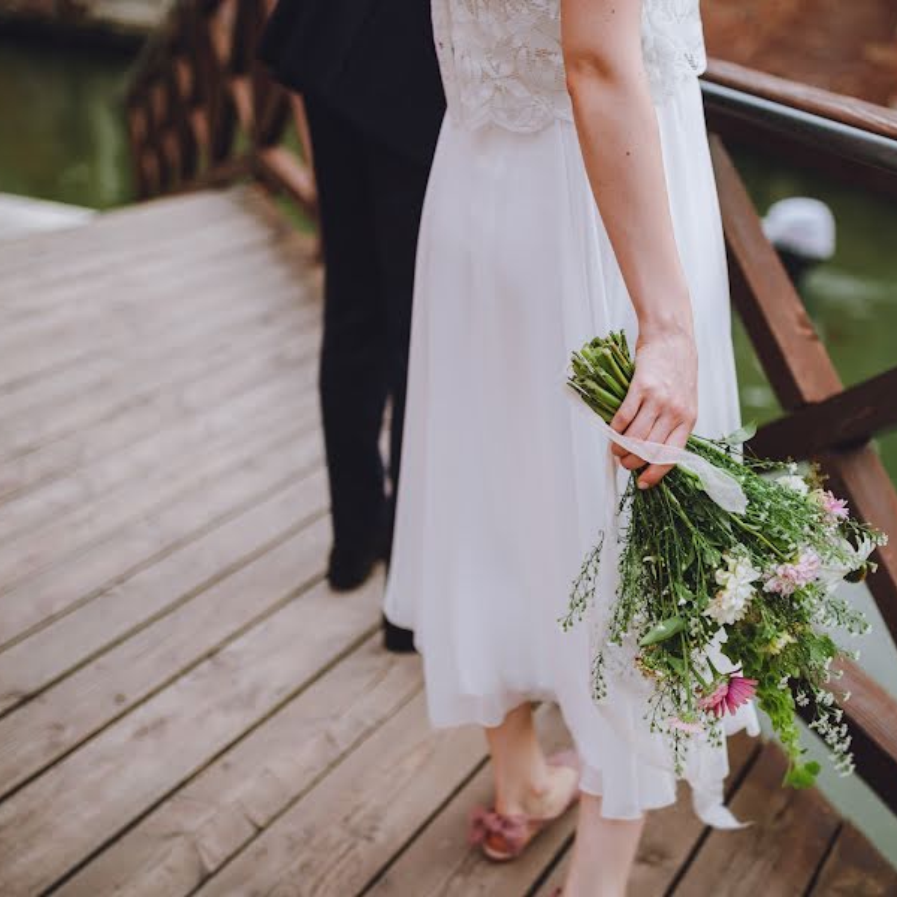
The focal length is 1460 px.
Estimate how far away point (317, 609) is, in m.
2.455
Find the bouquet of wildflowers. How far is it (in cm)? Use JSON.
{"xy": [727, 585], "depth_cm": 140.9}
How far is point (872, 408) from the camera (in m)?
1.953
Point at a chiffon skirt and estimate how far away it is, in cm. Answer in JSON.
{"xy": [541, 443], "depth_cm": 166.8}
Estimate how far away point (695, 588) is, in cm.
145.7
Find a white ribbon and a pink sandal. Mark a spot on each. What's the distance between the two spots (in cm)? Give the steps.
White ribbon: pixel (680, 459), depth ≈ 143.5 cm
Pink sandal: pixel (518, 825), depth ≈ 199.0 cm
Difference in the image plane ≈ 53.7 cm
Depth difference = 199.0 - 143.5 = 55.5 cm
Total distance = √(difference in the image plane² + depth difference²) = √(53.7² + 55.5²) = 77.2 cm
